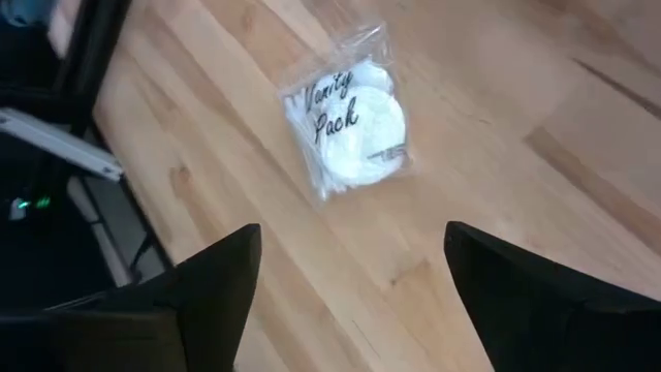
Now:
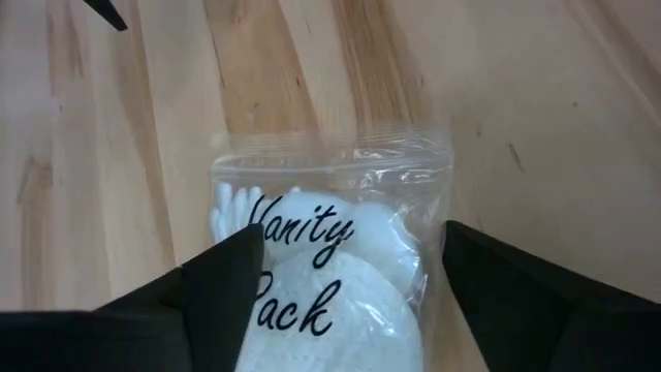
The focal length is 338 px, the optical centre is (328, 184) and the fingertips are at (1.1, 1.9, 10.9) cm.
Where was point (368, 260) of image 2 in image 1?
[363, 83]
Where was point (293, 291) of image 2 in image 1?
[337, 114]
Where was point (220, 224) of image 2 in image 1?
[293, 116]
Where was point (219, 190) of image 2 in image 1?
[285, 103]
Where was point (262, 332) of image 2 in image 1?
[331, 136]
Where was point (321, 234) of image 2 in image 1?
[339, 84]
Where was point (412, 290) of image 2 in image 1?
[387, 85]
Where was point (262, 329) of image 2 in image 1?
[330, 135]
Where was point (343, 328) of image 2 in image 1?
[363, 114]
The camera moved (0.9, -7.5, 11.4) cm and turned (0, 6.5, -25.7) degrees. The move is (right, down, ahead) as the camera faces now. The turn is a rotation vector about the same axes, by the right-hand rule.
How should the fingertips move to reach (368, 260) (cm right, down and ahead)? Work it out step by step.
Match in image 1: (363, 83)
Lens distortion: small
Corrected for the turn = (363, 83) rotated by (0, -6.5, 25.7) degrees = (366, 101)
Parallax in y = 101 - 260 = -159 px
Pixels from centre = 101 - 184 = -83 px
Depth = (focal length × move down - pixels from centre × move ahead) / parallax = (338 × (-7.5) - (-83) × 11.4) / (-159) = (-2535 - (-946.2)) / (-159) = -1588.8 / (-159) = 10.0 cm
Right of the camera = (x - centre x) × depth / focal length = (368 - 328) × 10.0 / 338 = 1.2 cm
Down from the camera = (y - centre y) × depth / focal length = (260 - 184) × 10.0 / 338 = 2.2 cm
Offset = (right, down, depth) - fingertips = (1.2, 2.2, 10.0) - (1.1, 1.9, 10.9) = (0.1, 0.3, -0.9) cm
If I closed now, would that point be between the fingertips? yes
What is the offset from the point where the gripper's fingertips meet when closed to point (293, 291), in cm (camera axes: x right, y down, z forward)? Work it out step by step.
Match in image 1: (337, 114)
Lens distortion: small
Corrected for the turn = (337, 114) rotated by (0, -6.5, 25.7) degrees = (329, 116)
Parallax in y = 116 - 291 = -175 px
Pixels from centre = 116 - 184 = -68 px
Depth = (focal length × move down - pixels from centre × move ahead) / parallax = (338 × (-7.5) - (-68) × 11.4) / (-175) = (-2535 - (-775.2)) / (-175) = -1759.8 / (-175) = 10.1 cm
Right of the camera = (x - centre x) × depth / focal length = (293 - 328) × 10.1 / 338 = -1.0 cm
Down from the camera = (y - centre y) × depth / focal length = (291 - 184) × 10.1 / 338 = 3.2 cm
Offset = (right, down, depth) - fingertips = (-1.0, 3.2, 10.1) - (1.1, 1.9, 10.9) = (-2.1, 1.3, -0.8) cm
If I closed now, would that point be between the fingertips? maybe
